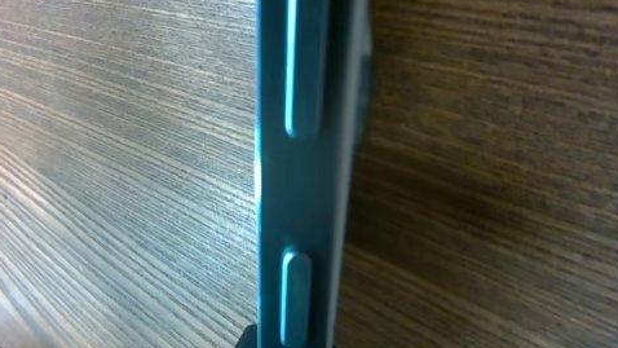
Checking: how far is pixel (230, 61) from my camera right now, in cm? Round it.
Roughly 12 centimeters.
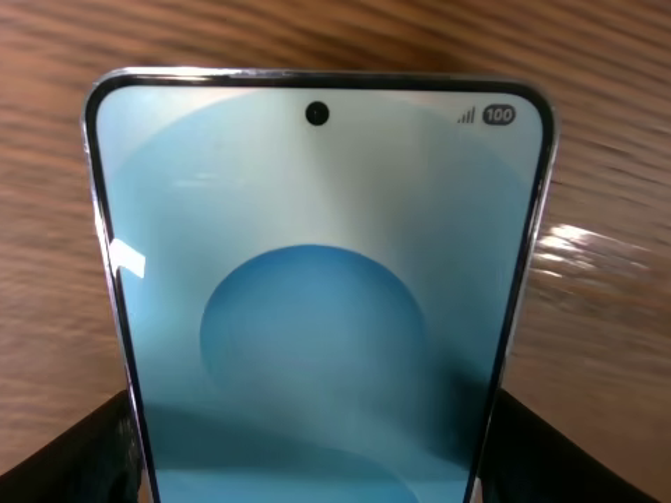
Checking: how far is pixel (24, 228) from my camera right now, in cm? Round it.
Roughly 8 centimeters.
